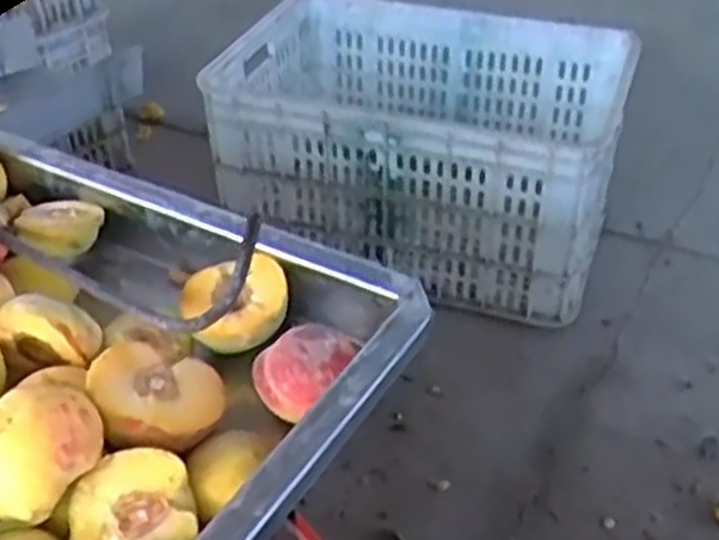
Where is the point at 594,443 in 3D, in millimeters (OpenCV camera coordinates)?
(258, 191, 982)

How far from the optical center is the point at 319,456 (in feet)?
1.45

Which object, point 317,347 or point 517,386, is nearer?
point 317,347

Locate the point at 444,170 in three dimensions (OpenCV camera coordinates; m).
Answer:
(0.099, -0.116, 1.043)

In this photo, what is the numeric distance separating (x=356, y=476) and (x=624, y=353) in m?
0.36

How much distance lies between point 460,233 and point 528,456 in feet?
0.92

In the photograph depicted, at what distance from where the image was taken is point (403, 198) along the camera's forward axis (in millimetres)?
1092

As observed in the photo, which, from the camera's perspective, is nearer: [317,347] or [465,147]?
[317,347]

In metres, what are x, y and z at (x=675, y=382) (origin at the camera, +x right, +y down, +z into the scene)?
(0.365, 0.130, 1.032)

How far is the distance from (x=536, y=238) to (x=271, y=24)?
489mm

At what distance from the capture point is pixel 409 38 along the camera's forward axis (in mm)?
1308

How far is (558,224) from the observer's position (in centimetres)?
103.5

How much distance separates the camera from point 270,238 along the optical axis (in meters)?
0.57

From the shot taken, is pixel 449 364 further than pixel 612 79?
No

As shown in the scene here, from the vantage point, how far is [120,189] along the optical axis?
0.63 m

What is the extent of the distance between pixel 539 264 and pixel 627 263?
0.574 ft

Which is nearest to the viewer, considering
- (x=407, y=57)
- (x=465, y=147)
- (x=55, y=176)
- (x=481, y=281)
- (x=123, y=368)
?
(x=123, y=368)

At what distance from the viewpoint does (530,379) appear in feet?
3.46

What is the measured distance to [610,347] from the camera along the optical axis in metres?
1.08

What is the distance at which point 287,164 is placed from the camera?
112.9 cm

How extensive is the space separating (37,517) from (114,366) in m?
0.09

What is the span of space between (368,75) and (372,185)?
0.31m

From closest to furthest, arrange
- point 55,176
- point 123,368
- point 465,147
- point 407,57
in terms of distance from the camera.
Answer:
point 123,368 < point 55,176 < point 465,147 < point 407,57
